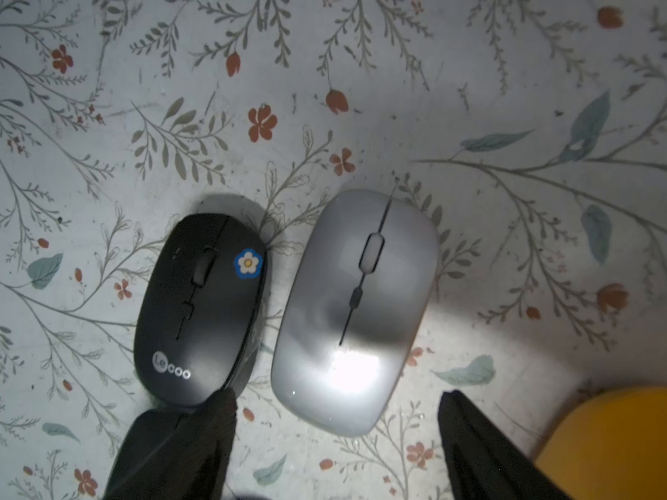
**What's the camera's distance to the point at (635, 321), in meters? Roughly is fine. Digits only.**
0.12

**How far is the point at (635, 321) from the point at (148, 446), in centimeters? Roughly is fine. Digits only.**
24

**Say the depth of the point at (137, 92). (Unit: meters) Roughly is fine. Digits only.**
0.16

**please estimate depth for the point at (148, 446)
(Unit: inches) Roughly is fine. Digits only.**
6

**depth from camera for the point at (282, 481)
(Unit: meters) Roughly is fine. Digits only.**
0.17

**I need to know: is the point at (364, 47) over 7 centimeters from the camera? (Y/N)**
Y

